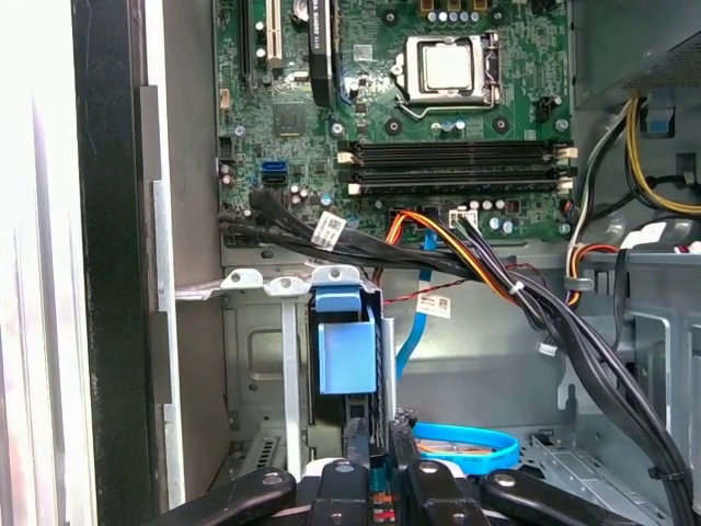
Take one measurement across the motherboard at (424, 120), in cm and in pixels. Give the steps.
Real size ~ 24.2 cm
Edges: (218, 120), (569, 120)
Size in pixels = 569 - 218 = 351 px
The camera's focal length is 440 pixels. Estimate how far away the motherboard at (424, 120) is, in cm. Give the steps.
Distance from the camera = focal length * real size / size in pixels = 440 * 24.2 / 351 = 30.3 cm
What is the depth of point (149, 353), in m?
0.144
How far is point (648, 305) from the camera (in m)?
0.233
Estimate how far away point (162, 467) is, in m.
0.147
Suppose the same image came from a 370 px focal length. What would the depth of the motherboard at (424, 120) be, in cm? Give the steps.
Distance from the camera = focal length * real size / size in pixels = 370 * 24.2 / 351 = 25.5 cm
